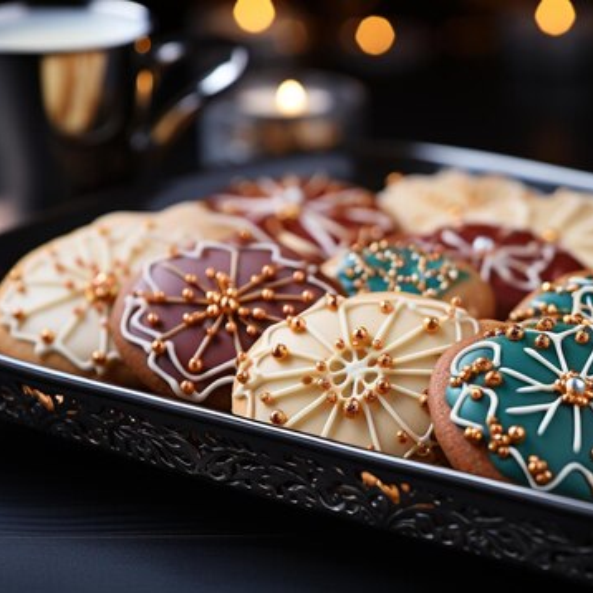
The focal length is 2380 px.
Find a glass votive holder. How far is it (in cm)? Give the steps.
Position in the image: (282, 116)
Edges: (201, 134), (365, 98)
Size in pixels = √((365 − 201)² + (134 − 98)²) = 168 px
Real size ≈ 6.9 cm
Distance = focal length × real size / size in pixels = 2380 × 6.9 / 168 = 97.8 cm
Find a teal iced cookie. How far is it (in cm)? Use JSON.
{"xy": [550, 406], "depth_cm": 62.1}
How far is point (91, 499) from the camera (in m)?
0.67
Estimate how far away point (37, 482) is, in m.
0.68
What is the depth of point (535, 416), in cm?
61.9
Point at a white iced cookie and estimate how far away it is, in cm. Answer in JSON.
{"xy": [90, 287], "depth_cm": 71.1}
